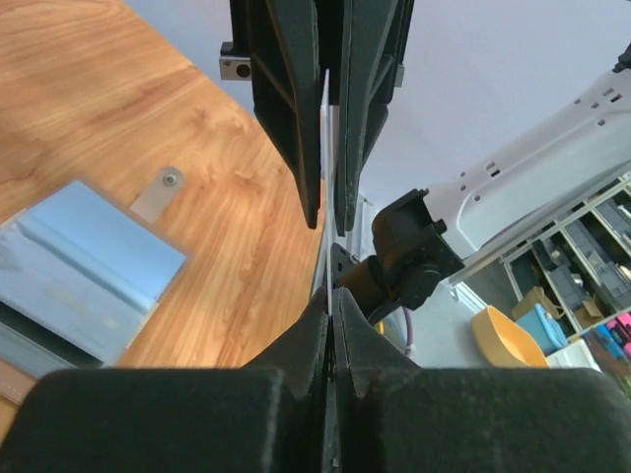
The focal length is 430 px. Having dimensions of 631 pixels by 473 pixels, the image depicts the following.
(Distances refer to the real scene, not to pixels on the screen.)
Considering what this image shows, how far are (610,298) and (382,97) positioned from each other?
14.802 ft

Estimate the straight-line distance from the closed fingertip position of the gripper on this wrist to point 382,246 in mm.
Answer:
265

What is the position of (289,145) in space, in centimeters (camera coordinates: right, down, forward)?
(-0.9, -3.4, 16.0)

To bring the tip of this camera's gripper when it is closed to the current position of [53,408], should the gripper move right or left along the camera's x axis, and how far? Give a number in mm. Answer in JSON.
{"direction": "left", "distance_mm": 27}

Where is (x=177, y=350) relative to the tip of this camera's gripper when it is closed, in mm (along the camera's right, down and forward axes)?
(-102, 59, 151)

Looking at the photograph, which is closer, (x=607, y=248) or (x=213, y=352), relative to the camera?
(x=213, y=352)

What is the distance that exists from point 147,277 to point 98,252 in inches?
1.40

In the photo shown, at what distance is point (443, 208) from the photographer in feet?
1.25

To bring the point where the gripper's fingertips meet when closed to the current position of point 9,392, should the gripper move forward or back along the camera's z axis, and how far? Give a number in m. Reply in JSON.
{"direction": "forward", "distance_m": 0.065}

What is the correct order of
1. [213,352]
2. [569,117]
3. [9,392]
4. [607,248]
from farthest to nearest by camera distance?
[607,248], [569,117], [213,352], [9,392]

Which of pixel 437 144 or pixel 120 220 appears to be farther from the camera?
pixel 437 144

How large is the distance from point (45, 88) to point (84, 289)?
20.8 centimetres

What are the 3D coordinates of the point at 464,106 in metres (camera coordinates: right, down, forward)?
(0.231, -0.200, 0.647)

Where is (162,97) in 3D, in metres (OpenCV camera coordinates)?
(-0.172, -0.157, 0.487)

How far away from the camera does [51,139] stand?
337 millimetres

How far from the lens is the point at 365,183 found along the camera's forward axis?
0.74m

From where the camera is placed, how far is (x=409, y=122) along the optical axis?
2.204 feet

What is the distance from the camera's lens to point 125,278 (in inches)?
11.52

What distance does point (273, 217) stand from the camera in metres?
0.49

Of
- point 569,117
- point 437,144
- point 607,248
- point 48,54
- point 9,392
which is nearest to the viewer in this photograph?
point 9,392

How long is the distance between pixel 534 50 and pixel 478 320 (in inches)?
16.75

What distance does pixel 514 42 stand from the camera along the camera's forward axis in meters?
0.59

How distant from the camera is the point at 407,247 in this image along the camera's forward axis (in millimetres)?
379

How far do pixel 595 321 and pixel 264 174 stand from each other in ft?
13.66

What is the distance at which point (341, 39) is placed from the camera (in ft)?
0.44

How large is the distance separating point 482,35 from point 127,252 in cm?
55.0

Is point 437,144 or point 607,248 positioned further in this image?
point 607,248
